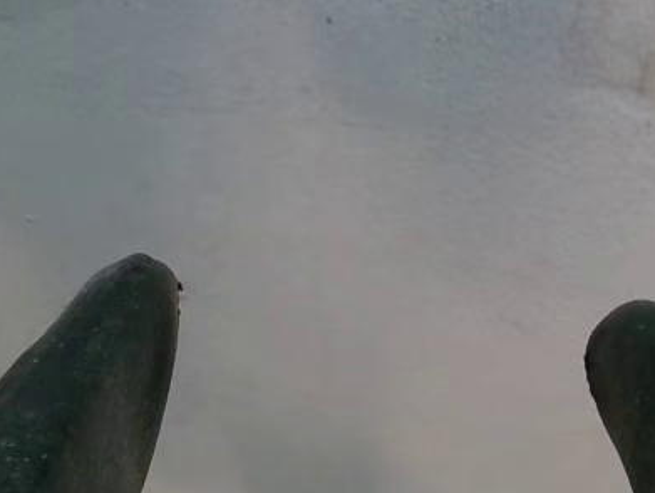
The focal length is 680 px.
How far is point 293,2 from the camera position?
27.3cm

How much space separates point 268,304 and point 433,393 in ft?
0.32

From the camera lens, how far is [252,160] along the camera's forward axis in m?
0.31

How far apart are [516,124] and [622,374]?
19.9cm

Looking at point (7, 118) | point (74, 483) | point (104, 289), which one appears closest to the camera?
point (74, 483)

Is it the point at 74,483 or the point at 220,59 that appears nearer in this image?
the point at 74,483

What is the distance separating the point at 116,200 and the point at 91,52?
0.07 m

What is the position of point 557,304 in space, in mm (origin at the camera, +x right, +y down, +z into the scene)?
(106, 27, 311)

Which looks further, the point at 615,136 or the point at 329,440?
the point at 329,440

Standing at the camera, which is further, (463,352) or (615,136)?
(463,352)

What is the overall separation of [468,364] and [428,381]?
0.03 metres

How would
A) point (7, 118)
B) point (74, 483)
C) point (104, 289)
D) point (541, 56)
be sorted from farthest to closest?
point (7, 118) → point (541, 56) → point (104, 289) → point (74, 483)

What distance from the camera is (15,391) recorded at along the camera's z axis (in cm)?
6.7

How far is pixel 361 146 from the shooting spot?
0.29 m

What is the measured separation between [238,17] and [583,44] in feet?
0.44

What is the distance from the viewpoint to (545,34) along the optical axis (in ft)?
0.85

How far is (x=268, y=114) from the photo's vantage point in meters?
0.30

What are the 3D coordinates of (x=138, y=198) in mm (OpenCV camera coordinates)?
(-93, -23, 336)

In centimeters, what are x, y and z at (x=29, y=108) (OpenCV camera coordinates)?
(-13.9, -6.4, 32.4)

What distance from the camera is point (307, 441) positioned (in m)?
0.40

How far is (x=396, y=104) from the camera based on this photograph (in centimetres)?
28.3

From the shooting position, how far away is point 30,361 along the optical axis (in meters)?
0.07
